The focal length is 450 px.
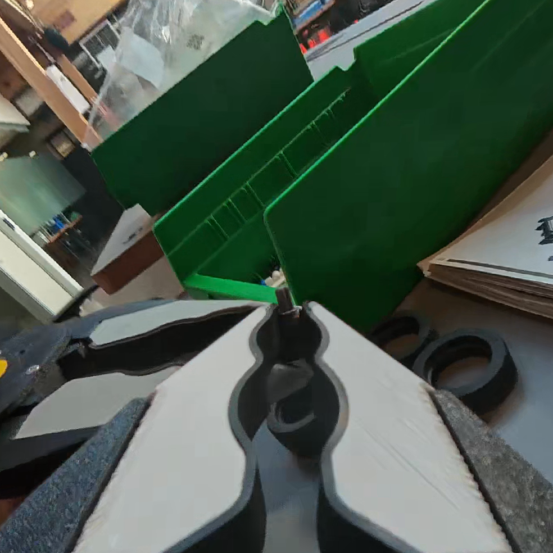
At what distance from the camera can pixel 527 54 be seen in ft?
1.003

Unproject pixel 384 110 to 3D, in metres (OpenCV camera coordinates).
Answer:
(0.056, -0.081, 0.247)

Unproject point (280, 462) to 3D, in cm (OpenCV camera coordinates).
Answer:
(0.2, 10.1, 22.9)

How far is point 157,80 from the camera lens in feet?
2.026

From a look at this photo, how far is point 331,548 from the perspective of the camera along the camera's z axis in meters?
0.069

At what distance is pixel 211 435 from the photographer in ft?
0.265

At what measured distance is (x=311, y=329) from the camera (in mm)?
121

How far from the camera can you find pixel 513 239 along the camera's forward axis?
22.9cm

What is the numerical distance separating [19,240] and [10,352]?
5444 mm

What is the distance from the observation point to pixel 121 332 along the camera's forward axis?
7.40 inches

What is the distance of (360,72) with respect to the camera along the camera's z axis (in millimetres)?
489

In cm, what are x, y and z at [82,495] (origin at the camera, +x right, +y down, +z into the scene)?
(-3.1, 3.6, 6.9)

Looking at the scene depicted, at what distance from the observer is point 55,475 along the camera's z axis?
73 mm
